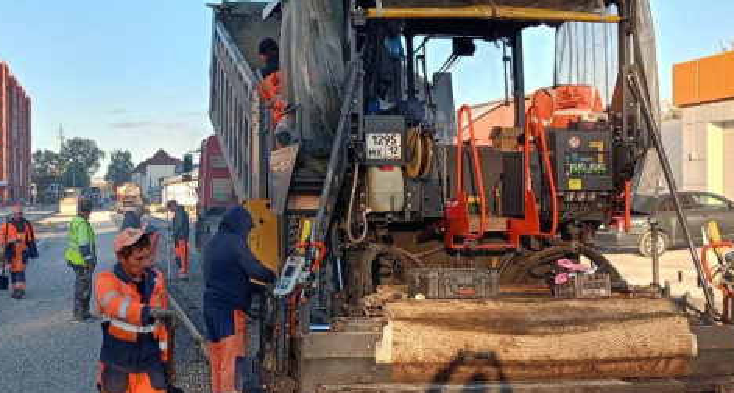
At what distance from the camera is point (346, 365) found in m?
5.50

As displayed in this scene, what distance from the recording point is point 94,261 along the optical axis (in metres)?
11.9

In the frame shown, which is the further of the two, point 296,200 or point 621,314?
point 296,200

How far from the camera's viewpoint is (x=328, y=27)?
254 inches

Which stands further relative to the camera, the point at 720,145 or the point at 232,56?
the point at 720,145

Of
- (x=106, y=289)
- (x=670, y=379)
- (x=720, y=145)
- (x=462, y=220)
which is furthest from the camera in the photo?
(x=720, y=145)

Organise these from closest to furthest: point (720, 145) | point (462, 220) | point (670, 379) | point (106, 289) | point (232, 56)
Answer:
point (106, 289)
point (670, 379)
point (462, 220)
point (232, 56)
point (720, 145)

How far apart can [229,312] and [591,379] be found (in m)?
2.41

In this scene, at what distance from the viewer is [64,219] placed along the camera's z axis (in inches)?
2229

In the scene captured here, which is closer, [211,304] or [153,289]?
[153,289]

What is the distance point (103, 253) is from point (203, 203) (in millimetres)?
4323

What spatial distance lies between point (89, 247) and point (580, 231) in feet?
22.3

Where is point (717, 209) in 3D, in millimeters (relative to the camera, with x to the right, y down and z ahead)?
(7639, 292, 21875)

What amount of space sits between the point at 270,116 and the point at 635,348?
4.06m

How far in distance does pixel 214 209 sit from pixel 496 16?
12.8m

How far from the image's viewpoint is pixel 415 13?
21.6 ft

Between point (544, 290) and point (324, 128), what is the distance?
1.94 meters

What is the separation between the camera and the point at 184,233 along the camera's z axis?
705 inches

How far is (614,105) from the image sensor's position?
7.27 meters

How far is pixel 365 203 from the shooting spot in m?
6.62

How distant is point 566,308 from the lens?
6051 mm

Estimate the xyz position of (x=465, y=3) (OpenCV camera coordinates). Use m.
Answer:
(0.67, -1.34, 6.72)

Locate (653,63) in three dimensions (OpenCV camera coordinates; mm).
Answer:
(2010, -943, 6994)
